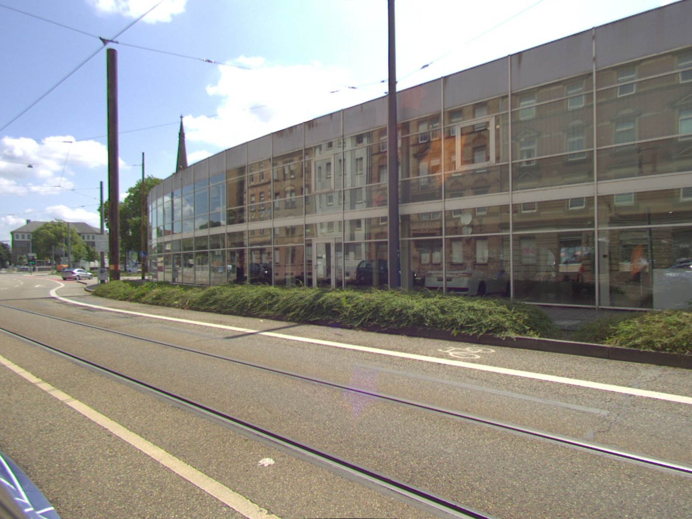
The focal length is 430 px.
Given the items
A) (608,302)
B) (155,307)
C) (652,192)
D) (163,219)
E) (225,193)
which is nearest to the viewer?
(652,192)

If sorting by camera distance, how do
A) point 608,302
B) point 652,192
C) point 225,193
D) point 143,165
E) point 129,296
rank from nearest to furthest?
point 652,192
point 608,302
point 129,296
point 225,193
point 143,165

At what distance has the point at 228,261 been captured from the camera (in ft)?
73.1

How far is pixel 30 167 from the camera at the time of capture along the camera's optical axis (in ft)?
121

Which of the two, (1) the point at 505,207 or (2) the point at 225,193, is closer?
(1) the point at 505,207

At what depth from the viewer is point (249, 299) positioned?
1242cm

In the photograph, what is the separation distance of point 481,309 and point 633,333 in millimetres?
2421

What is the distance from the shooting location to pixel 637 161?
10293mm

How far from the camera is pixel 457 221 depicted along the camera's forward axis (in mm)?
14596

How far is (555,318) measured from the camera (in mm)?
7840

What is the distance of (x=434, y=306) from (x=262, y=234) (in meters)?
14.8

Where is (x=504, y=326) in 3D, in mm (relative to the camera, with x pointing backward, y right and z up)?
(-7567, 2793, -1148)

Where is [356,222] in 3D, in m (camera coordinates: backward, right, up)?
(-17.10, 0.41, 1.43)

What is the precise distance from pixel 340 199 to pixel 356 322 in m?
8.04

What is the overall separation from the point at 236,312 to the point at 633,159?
11.0m

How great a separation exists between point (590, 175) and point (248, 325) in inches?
367

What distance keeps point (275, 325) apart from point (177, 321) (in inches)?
116

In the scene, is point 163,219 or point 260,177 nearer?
point 260,177

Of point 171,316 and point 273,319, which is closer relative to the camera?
point 273,319

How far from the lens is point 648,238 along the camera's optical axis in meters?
10.0

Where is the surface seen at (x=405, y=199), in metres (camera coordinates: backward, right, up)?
(-14.68, 2.03, 1.98)

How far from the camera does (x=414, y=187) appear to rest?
14.4 metres

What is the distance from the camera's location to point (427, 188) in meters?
14.1
